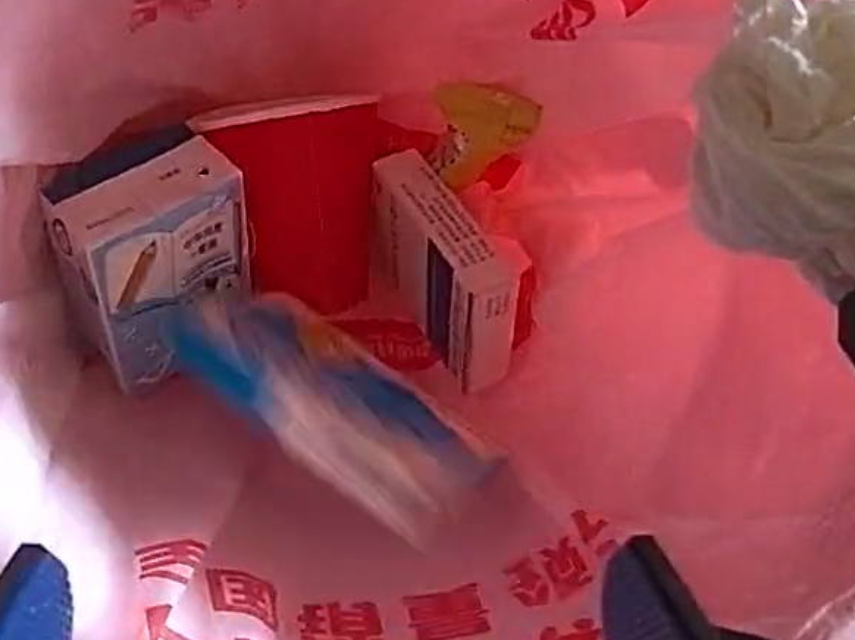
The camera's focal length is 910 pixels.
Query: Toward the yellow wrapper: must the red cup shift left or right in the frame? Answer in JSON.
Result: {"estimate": "right"}
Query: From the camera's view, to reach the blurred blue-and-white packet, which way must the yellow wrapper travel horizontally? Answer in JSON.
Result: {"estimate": "left"}
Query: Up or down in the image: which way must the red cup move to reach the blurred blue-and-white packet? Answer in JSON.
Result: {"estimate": "down"}
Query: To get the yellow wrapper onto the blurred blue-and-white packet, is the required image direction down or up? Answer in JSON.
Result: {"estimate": "down"}
